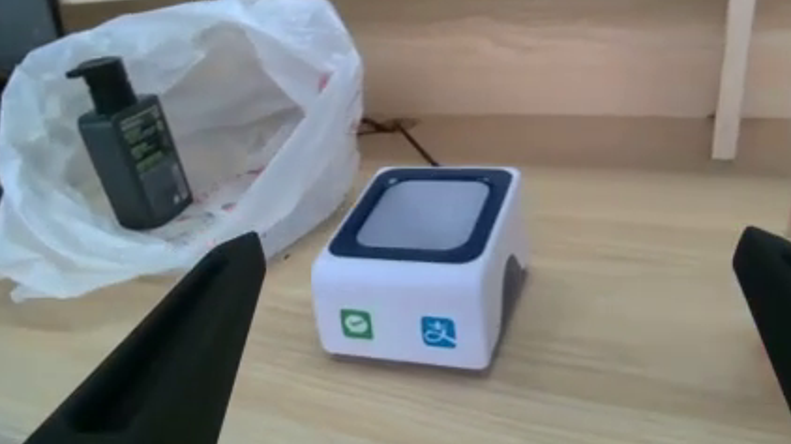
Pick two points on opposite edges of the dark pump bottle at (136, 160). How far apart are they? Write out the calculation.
Physical span ~ 14.0 cm
Edge pixels: (96, 59), (162, 223)
Span in the image = sqrt((162 - 96)**2 + (223 - 59)**2) = 177 px
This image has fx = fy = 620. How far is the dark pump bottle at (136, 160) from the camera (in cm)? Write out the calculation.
Distance from the camera = focal length * physical span / span in the image = 620 * 14.0 / 177 = 49.0 cm
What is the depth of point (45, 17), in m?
0.70
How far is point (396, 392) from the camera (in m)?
0.34
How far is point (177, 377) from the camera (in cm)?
8.7
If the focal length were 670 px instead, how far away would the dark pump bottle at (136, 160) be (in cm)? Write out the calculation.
Distance from the camera = focal length * physical span / span in the image = 670 * 14.0 / 177 = 53.0 cm
